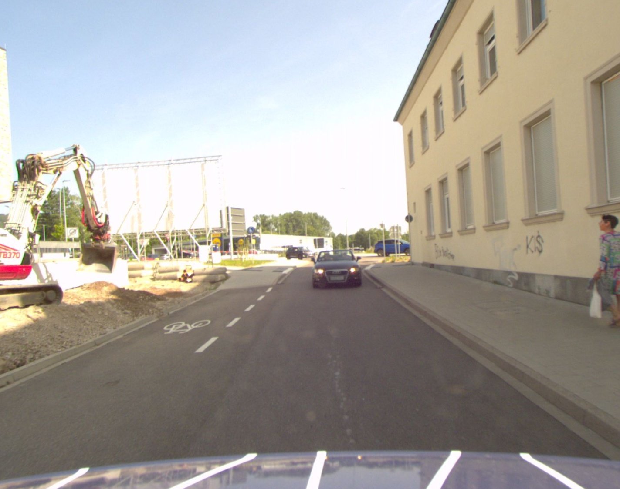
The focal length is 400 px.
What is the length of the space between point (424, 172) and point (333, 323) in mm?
12373

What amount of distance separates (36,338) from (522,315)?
8.83 meters

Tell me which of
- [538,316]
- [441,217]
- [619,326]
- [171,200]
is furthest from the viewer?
[171,200]

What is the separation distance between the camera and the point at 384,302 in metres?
11.0

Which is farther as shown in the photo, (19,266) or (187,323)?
(187,323)

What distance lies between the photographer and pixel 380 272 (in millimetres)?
18793

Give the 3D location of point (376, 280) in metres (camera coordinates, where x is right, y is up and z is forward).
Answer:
(2.73, -1.45, 15.72)

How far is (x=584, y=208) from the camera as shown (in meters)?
7.09

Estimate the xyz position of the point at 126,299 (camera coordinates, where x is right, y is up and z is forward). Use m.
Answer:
(-5.14, -1.57, 11.36)

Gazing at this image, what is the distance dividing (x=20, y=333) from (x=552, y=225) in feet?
33.5

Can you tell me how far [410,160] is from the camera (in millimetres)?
21736

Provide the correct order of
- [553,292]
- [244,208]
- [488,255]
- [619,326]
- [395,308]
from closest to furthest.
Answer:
[619,326]
[553,292]
[395,308]
[488,255]
[244,208]

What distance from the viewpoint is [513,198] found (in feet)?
32.2

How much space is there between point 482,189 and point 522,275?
3.29 m

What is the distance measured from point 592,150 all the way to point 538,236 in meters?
2.43

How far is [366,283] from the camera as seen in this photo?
51.3 ft

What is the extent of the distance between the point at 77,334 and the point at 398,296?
7880 mm

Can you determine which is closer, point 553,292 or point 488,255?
point 553,292

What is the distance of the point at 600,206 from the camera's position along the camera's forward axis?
6.72 meters

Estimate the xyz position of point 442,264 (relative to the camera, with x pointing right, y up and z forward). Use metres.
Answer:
(5.65, -0.85, 16.55)

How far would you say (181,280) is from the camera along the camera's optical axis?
57.2 feet

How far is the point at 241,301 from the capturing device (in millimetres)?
13056

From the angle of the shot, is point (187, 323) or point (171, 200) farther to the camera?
point (171, 200)
